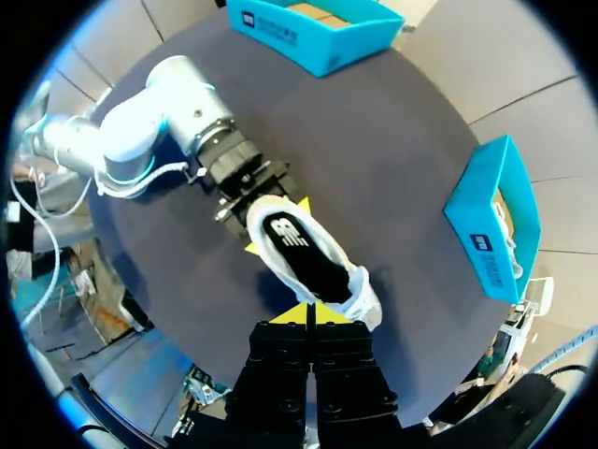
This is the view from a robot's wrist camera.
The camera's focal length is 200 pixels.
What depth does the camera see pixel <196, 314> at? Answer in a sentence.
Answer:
The distance between the lens and pixel <196, 314> is 31.1 centimeters.
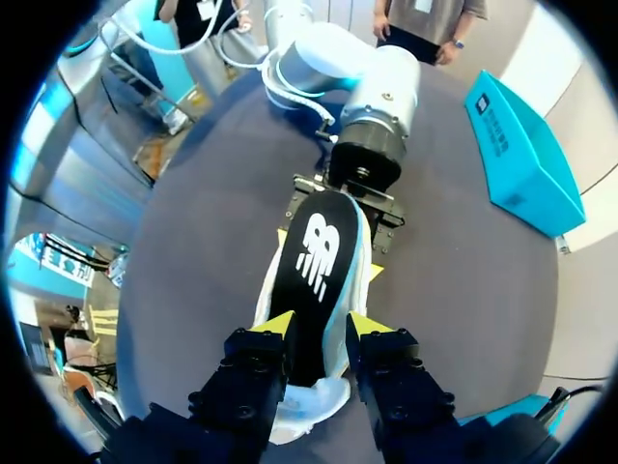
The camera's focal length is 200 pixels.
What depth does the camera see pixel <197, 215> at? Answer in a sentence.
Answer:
The distance between the lens and pixel <197, 215> is 27.5 centimeters.
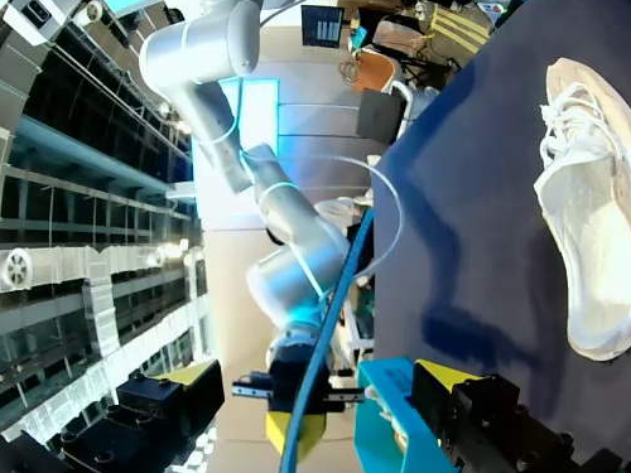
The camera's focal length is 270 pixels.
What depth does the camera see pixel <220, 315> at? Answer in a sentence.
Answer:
The distance between the lens and pixel <220, 315> is 239.5 centimeters.
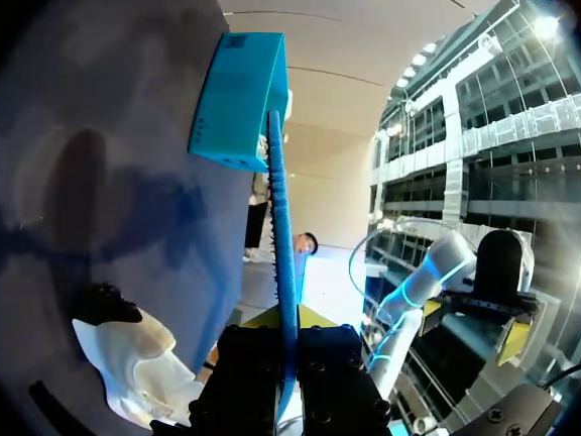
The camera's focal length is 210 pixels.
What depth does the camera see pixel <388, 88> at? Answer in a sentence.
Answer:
The distance between the lens and pixel <388, 88> is 189.7 centimeters.
